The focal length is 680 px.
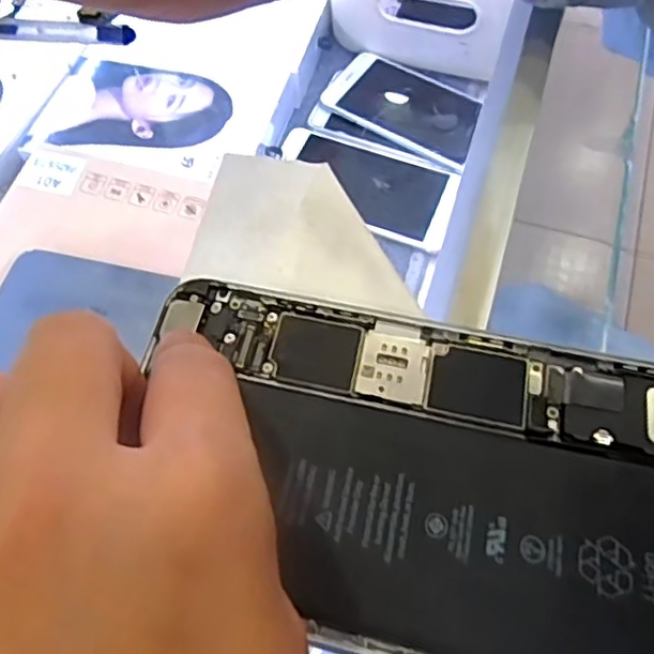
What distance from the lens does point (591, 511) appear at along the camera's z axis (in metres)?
0.161

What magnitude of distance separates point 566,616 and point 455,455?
0.038 m

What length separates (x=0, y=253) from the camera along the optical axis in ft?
1.394

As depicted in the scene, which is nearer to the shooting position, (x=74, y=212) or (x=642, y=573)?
(x=642, y=573)

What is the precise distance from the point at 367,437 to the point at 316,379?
0.062 feet

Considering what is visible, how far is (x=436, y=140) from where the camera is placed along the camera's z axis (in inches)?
25.04

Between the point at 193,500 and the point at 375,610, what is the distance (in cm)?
7.1

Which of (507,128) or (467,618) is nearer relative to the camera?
(467,618)

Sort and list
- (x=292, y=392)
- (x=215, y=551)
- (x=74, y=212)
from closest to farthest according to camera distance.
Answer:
(x=215, y=551)
(x=292, y=392)
(x=74, y=212)

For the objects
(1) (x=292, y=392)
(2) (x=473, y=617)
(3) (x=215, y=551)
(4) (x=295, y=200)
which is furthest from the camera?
(4) (x=295, y=200)

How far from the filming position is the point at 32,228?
1.416ft

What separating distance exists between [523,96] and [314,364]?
12.8cm

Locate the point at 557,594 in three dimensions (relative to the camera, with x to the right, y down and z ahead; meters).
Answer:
(0.048, 0.055, 0.153)

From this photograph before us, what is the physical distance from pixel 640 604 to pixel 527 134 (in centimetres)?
14.2

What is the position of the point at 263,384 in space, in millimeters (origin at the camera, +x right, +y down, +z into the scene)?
(-16, 14, 175)

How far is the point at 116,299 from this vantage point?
409 millimetres

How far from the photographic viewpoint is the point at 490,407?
17.1cm

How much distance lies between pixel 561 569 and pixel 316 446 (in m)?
0.059

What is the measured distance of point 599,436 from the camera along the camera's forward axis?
16.7cm

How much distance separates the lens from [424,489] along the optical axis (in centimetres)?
16.3

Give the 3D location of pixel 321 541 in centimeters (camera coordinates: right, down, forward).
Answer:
(-0.2, 4.6, 15.9)

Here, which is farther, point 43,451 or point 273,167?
point 273,167

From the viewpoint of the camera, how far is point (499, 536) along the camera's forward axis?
15.8 centimetres
